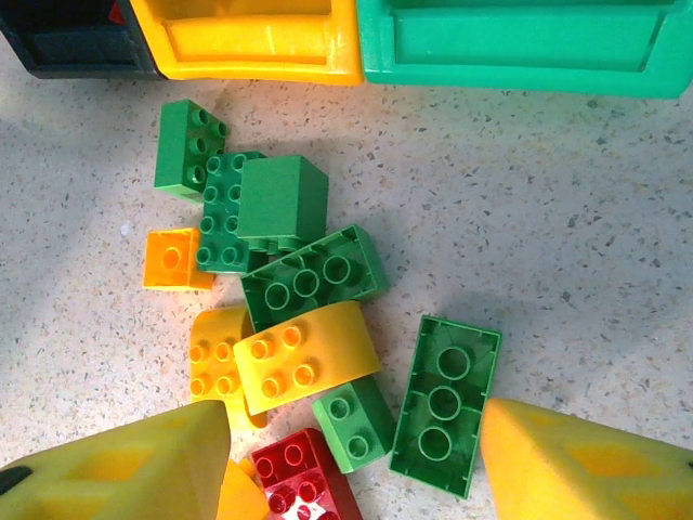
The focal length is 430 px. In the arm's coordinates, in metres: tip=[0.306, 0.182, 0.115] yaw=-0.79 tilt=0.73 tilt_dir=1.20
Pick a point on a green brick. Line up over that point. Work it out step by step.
Green brick: pixel (436, 438)
Going straight down, the gripper lands at: (426, 388)
Error right in the image ≈ 0.003 m
Error up in the image ≈ -0.020 m
Image right, in the arm's axes = (cos(yaw), sin(yaw)) = (cos(-0.79), sin(-0.79)) = (0.704, -0.710)
Image up, in the arm's axes = (-sin(yaw), cos(yaw)) = (0.710, 0.704)
Move = error right × image right + error up × image up = 0.003 × (0.704, -0.710) + (-0.020) × (0.710, 0.704) = (-0.012, -0.016) m
Goal = tip + move = (0.306, 0.182) + (-0.012, -0.016) = (0.294, 0.166) m
Length of the move = √((-0.012)² + (-0.016)²) = 0.02000 m
Already lined up (within 0.02 m)? 0.02000 ≥ 0.02, so no
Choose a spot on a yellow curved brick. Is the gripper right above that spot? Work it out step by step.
Yellow curved brick: pixel (318, 351)
Going straight down, the gripper lands at: (426, 388)
Error right in the image ≈ -0.038 m
Error up in the image ≈ 0.015 m
Image right, in the arm's axes = (cos(yaw), sin(yaw)) = (cos(-0.79), sin(-0.79)) = (0.704, -0.710)
Image up, in the arm's axes = (-sin(yaw), cos(yaw)) = (0.710, 0.704)
Move = error right × image right + error up × image up = -0.038 × (0.704, -0.710) + 0.015 × (0.710, 0.704) = (-0.016, 0.038) m
Goal = tip + move = (0.306, 0.182) + (-0.016, 0.038) = (0.290, 0.220) m
Length of the move = √((-0.016)² + 0.038²) = 0.041 m
Lined up (within 0.02 m)? 0.041 ≥ 0.02, so no
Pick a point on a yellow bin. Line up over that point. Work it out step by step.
Yellow bin: pixel (292, 40)
Going straight down, the gripper lands at: (426, 388)
Error right in the image ≈ -0.047 m
Error up in the image ≈ 0.153 m
Image right, in the arm's axes = (cos(yaw), sin(yaw)) = (cos(-0.79), sin(-0.79)) = (0.704, -0.710)
Image up, in the arm's axes = (-sin(yaw), cos(yaw)) = (0.710, 0.704)
Move = error right × image right + error up × image up = -0.047 × (0.704, -0.710) + 0.153 × (0.710, 0.704) = (0.076, 0.141) m
Goal = tip + move = (0.306, 0.182) + (0.076, 0.141) = (0.382, 0.323) m
Length of the move = √(0.076² + 0.141²) = 0.160 m
Already lined up (within 0.02 m)? 0.160 ≥ 0.02, so no
